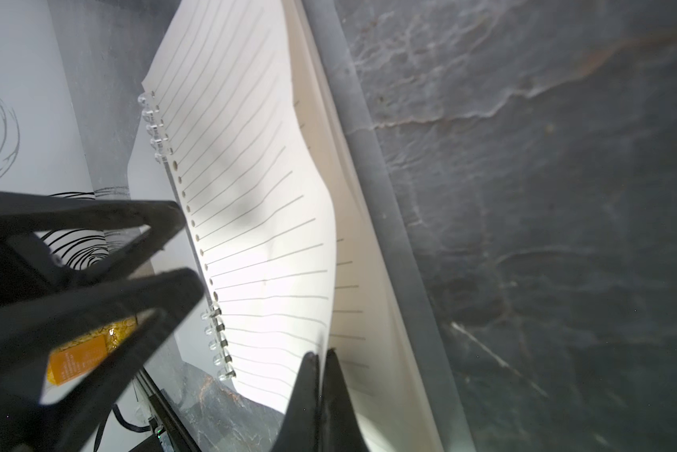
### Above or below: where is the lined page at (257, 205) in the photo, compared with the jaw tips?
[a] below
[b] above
[b] above

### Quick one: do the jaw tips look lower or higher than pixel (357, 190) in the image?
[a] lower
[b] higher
[a] lower

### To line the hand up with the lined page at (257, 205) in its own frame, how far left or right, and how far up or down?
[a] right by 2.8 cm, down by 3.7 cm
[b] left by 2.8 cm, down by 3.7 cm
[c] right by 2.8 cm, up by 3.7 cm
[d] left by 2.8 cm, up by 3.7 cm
[d] left by 2.8 cm, up by 3.7 cm

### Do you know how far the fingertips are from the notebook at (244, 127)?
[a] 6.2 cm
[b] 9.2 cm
[b] 9.2 cm

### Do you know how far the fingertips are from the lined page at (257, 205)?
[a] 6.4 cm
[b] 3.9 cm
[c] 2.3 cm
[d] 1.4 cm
[a] 6.4 cm

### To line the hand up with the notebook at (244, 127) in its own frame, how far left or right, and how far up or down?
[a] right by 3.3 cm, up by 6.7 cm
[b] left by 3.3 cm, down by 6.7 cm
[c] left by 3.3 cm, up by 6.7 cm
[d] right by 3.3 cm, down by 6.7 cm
[c] left by 3.3 cm, up by 6.7 cm

